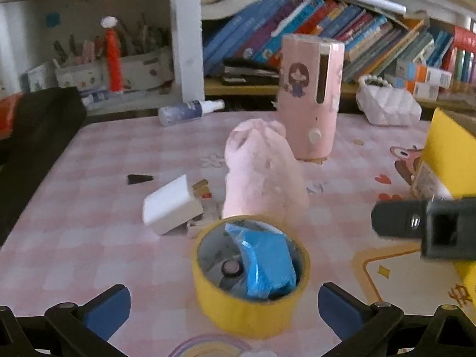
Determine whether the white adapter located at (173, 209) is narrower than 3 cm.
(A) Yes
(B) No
(B)
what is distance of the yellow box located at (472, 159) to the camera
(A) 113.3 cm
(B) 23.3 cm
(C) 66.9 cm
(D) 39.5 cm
(B)
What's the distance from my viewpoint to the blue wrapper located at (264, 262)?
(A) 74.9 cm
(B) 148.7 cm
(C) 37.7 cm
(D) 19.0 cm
(D)
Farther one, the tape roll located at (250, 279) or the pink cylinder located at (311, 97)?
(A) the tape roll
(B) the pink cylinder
(B)
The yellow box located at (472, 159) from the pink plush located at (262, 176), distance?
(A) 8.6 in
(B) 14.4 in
(A)
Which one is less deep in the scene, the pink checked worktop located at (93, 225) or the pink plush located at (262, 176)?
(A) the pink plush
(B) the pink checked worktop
(A)
